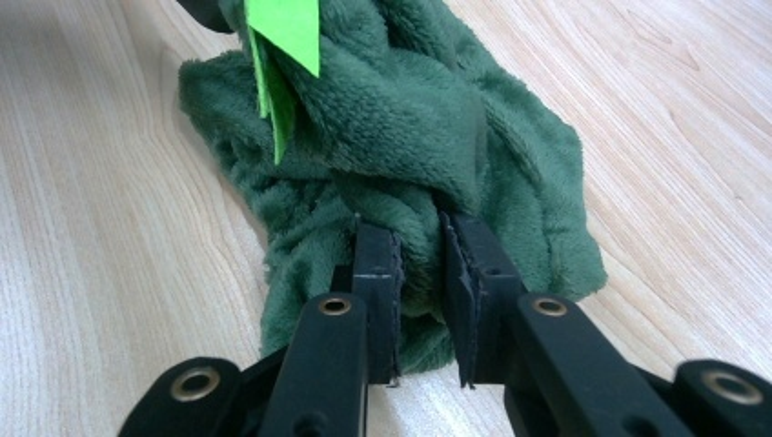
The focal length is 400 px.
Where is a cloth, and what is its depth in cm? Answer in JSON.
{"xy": [426, 135], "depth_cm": 8.9}
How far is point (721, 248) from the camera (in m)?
0.186
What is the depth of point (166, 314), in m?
0.139
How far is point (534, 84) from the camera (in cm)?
22.0
